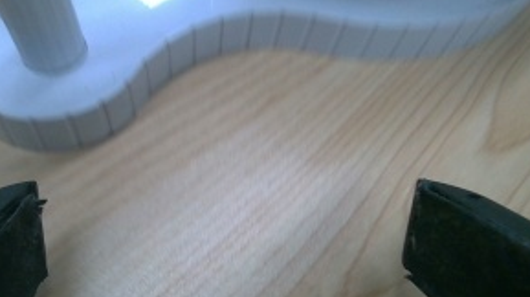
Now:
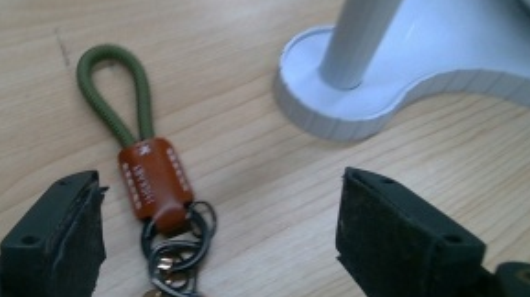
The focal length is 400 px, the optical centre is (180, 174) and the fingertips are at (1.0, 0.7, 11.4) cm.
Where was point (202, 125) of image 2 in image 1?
out of view
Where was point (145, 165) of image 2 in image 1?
out of view
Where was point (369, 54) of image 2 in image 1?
[62, 10]
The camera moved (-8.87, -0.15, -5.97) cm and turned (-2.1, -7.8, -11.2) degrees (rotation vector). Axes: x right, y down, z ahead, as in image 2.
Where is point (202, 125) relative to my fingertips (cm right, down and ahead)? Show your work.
In image 1: out of view, so can't triangulate
Estimated depth ≈ 18.9 cm
Right of the camera = (x - centre x) × depth / focal length = (202 - 180) × 18.9 / 400 = 1.0 cm
Down from the camera = (y - centre y) × depth / focal length = (125 - 174) × 18.9 / 400 = -2.3 cm
From the fingertips = (right, down, depth) - fingertips = (1.0, -2.3, 18.9) - (1.0, 0.7, 11.4) = (0.0, -3.0, 7.5) cm
Is that point where the fingertips would close? no
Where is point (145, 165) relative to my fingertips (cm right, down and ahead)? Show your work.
In image 1: out of view, so can't triangulate
Estimated depth ≈ 16.4 cm
Right of the camera = (x - centre x) × depth / focal length = (145 - 180) × 16.4 / 400 = -1.4 cm
Down from the camera = (y - centre y) × depth / focal length = (165 - 174) × 16.4 / 400 = -0.4 cm
From the fingertips = (right, down, depth) - fingertips = (-1.4, -0.4, 16.4) - (1.0, 0.7, 11.4) = (-2.4, -1.1, 5.0) cm
Is that point where the fingertips would close? no
